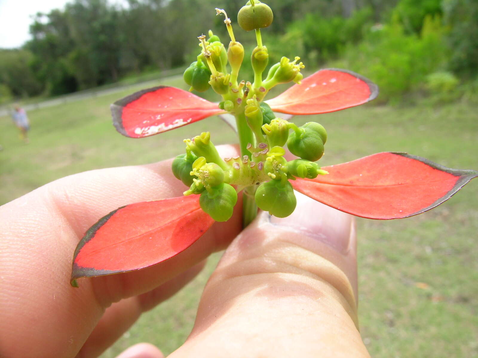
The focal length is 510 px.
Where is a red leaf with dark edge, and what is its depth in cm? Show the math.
Pixel: (140, 236)
Endpoints: (73, 262), (204, 212)
Apparent span = sqrt((204 - 73)^2 + (262 - 212)^2) = 140 px
Physical span: about 2.1 cm
Distance from the camera = focal length * physical span / apparent span = 510 * 2.1 / 140 = 7.7 cm
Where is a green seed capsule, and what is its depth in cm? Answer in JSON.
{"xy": [308, 141], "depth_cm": 7.7}
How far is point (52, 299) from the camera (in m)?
0.089
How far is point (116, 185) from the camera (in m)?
0.111
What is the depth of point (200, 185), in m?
0.075
